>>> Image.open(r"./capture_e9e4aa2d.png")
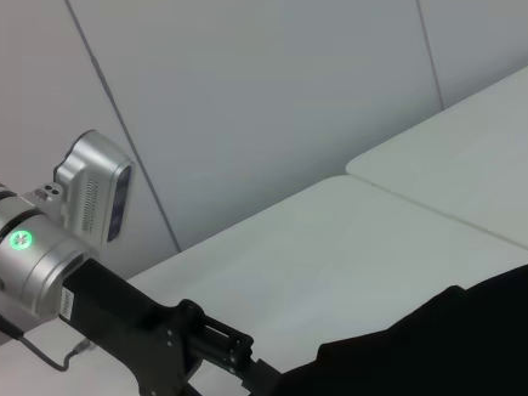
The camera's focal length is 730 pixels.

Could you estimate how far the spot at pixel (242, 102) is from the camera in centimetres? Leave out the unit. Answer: 85.1
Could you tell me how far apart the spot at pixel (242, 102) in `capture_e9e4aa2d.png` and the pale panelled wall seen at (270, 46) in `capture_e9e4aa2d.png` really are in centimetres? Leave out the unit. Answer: 7.1
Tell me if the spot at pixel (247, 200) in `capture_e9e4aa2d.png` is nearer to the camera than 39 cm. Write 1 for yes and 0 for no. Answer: 0
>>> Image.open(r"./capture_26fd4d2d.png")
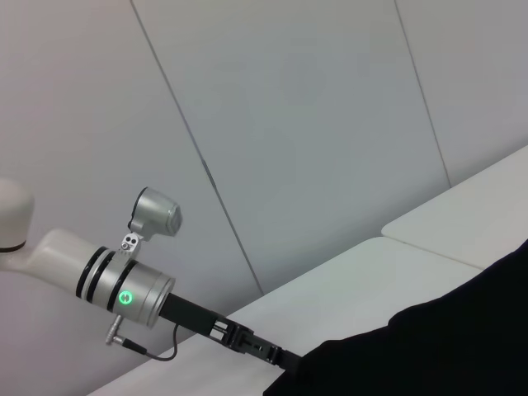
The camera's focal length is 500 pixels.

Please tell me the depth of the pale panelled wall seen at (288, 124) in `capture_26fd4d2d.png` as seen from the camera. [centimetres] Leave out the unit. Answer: 78.3
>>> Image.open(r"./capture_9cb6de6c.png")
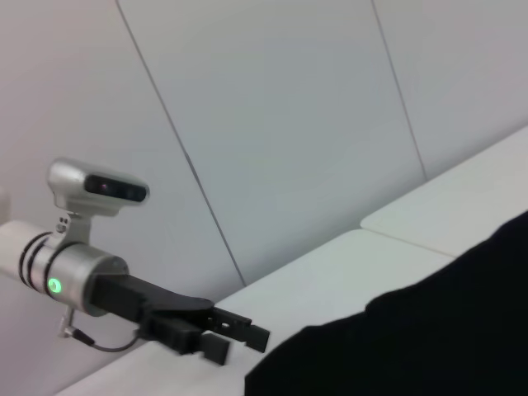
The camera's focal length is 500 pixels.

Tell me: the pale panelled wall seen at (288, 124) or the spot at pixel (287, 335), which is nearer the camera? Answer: spot at pixel (287, 335)
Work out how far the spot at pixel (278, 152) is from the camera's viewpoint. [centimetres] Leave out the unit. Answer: 81.9
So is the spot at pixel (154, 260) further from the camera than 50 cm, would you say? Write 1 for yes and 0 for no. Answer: 1
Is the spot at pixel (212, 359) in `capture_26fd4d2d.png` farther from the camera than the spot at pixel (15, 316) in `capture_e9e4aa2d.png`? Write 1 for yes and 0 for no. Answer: 0
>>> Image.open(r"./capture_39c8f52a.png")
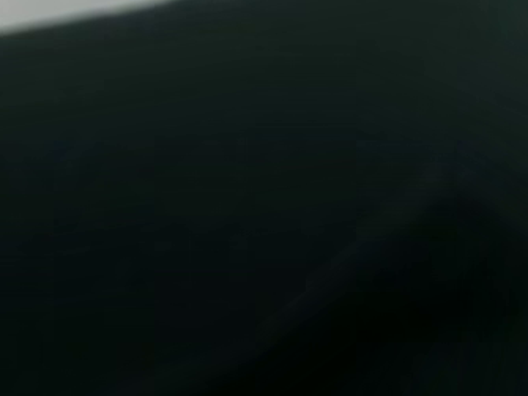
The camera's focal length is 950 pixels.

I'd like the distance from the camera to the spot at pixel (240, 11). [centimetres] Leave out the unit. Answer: 54.4
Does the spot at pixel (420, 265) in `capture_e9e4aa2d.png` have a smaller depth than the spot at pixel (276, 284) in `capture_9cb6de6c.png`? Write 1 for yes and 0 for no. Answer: 1
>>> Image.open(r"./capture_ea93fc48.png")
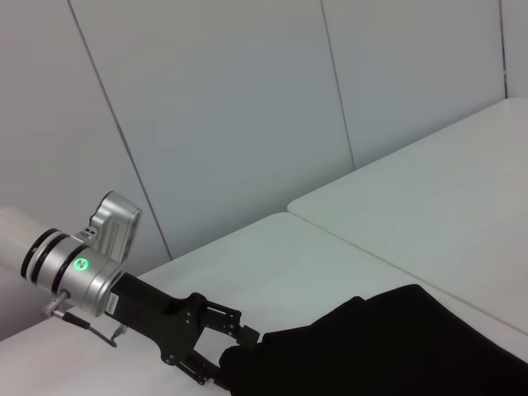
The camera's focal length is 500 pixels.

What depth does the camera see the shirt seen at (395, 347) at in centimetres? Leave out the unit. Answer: 49.2
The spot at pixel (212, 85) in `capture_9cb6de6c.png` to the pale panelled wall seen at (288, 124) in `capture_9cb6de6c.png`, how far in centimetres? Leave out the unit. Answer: 13.8
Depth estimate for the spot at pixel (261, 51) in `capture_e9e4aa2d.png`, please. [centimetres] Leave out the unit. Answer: 83.9
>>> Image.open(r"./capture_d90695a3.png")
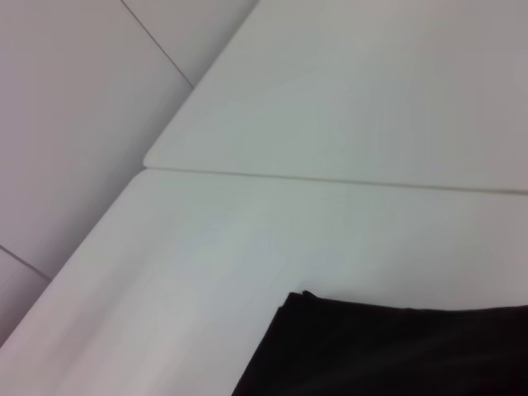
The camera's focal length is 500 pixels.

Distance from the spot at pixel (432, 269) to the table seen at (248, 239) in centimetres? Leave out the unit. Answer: 20.0
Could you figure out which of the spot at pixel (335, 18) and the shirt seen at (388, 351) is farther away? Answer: spot at pixel (335, 18)
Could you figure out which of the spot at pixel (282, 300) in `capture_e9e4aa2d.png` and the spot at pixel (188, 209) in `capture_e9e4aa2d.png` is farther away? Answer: spot at pixel (188, 209) in `capture_e9e4aa2d.png`
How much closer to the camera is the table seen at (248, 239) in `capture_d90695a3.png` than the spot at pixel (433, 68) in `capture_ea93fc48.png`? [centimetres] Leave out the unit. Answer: 45.3
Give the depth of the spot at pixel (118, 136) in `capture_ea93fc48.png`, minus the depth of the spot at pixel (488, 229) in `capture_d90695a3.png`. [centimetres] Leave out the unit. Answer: 40.3
